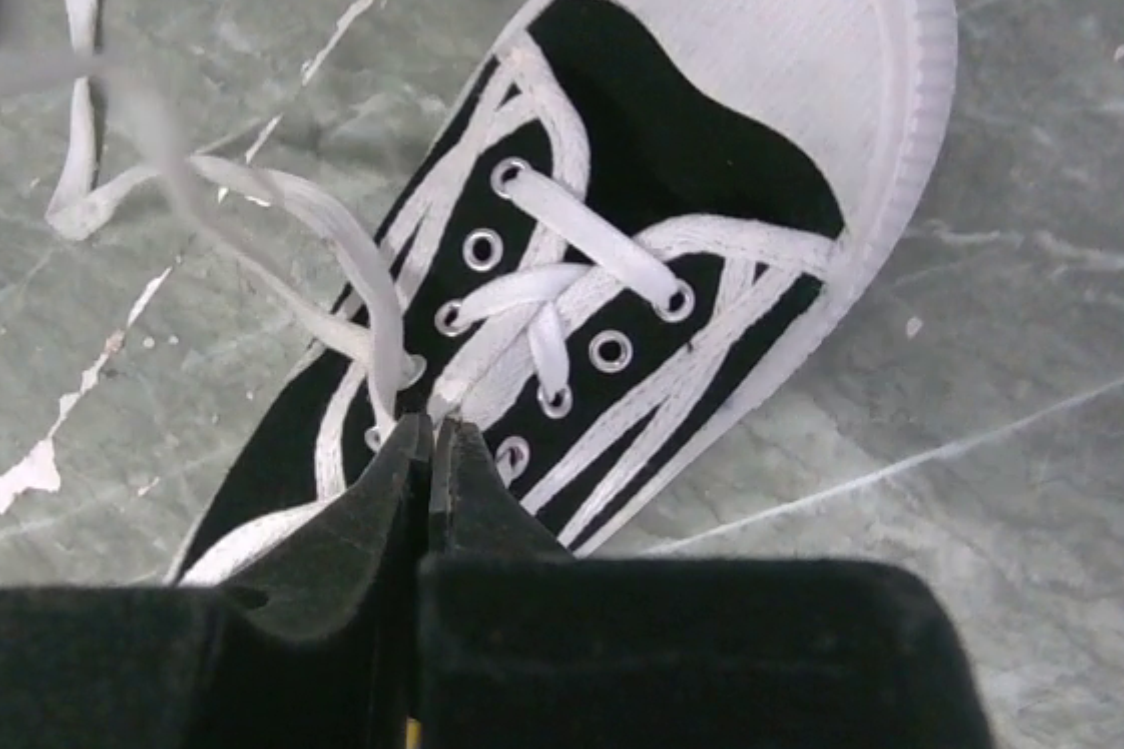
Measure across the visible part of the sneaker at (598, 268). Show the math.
Real size ≈ 8.8 cm
Opposite edges: (427, 159), (781, 386)
Apparent size = √((781 − 427)² + (386 − 159)²) = 421 px
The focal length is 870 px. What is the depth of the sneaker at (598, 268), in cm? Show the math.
Depth = focal length × real size ÷ apparent size = 870 × 8.8 ÷ 421 = 18.2 cm
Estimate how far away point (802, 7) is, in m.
0.162
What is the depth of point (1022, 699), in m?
0.234
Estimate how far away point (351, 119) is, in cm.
23.7
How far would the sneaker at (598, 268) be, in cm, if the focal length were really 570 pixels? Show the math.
Depth = focal length × real size ÷ apparent size = 570 × 8.8 ÷ 421 = 11.9 cm
